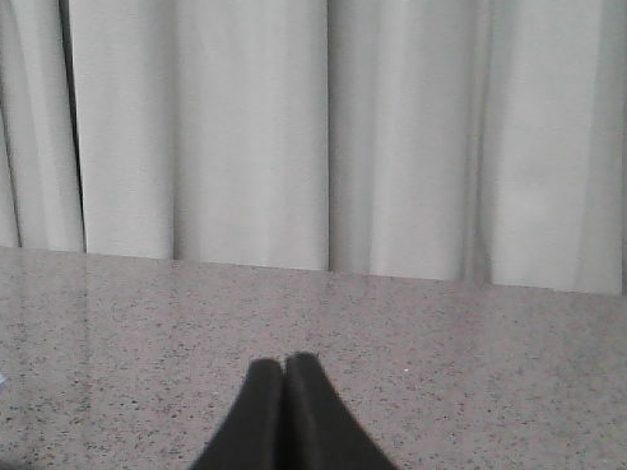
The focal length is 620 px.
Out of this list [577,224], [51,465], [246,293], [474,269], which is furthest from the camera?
[474,269]

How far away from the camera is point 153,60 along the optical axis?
0.61 m

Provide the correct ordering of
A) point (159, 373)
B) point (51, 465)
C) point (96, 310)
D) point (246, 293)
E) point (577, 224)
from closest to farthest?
point (51, 465) → point (159, 373) → point (96, 310) → point (246, 293) → point (577, 224)

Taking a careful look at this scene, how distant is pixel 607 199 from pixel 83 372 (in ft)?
1.60

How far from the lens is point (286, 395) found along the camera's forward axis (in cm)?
9.6

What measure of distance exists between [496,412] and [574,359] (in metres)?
0.11

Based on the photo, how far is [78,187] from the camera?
2.135ft

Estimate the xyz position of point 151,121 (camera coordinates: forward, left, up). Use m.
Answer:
(0.620, 0.163, 0.114)

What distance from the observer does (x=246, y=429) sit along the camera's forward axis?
0.283 ft

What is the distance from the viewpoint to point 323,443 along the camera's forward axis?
0.271 ft

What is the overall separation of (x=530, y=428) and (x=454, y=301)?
0.657ft

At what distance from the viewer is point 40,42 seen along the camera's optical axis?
23.73 inches

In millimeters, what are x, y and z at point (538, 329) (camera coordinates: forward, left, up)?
(535, -188, -79)

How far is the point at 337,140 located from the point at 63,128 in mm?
279

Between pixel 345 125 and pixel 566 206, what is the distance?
0.737 ft

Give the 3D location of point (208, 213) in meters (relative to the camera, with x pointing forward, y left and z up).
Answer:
(0.664, 0.113, 0.023)

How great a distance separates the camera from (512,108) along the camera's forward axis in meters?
0.60

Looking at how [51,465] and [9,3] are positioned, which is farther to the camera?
[9,3]

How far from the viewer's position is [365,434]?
86mm

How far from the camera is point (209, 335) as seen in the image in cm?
49.0

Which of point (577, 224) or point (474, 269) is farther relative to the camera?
point (474, 269)

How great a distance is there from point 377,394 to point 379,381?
0.02m

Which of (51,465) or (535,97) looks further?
(535,97)
